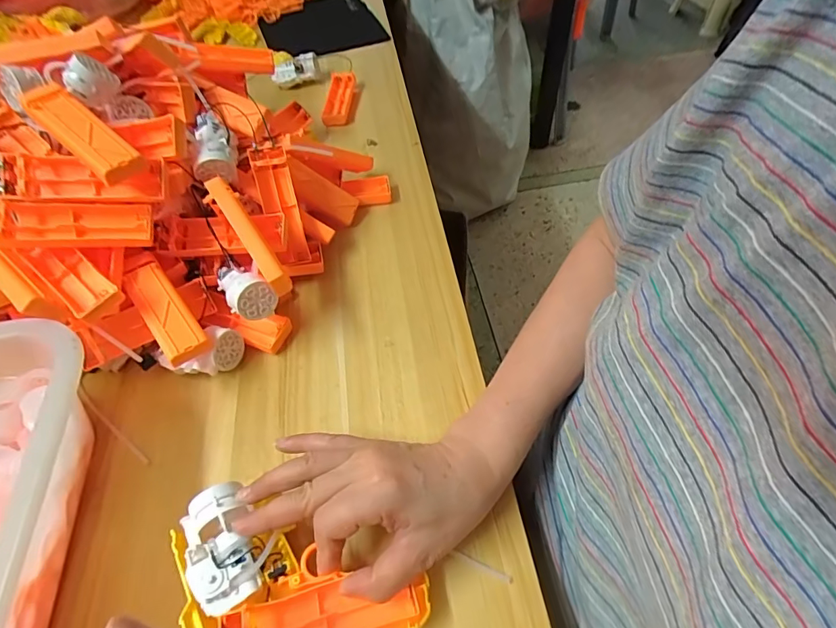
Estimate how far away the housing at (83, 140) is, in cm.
35.1
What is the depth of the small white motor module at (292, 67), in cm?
68.2
